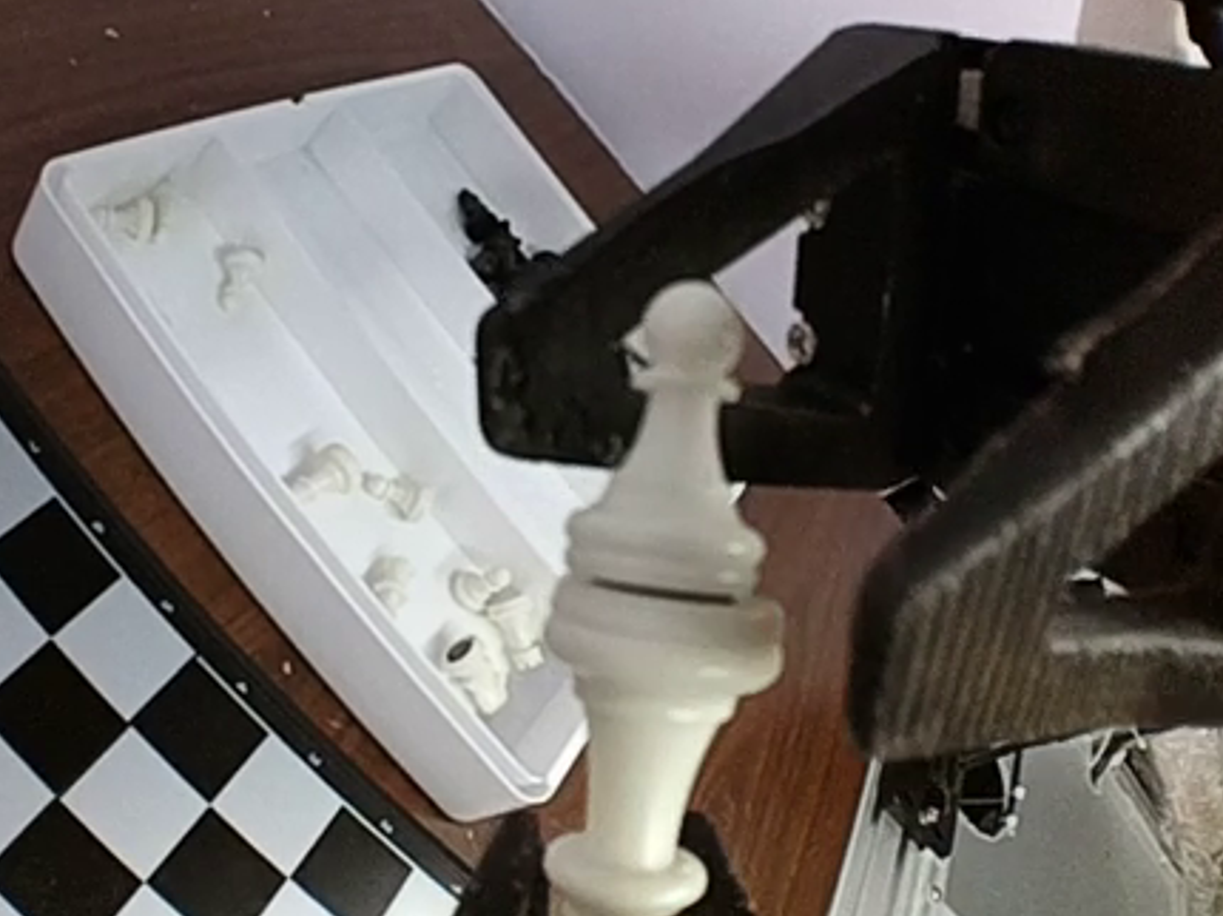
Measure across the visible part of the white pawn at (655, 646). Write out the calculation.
Real size ≈ 1.8 cm
Endpoints: (550, 646), (780, 648)
Size in pixels = √((780 − 550)² + (648 − 646)²) = 230 px
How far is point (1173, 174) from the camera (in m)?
0.096
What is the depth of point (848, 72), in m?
0.116
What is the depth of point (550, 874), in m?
0.072
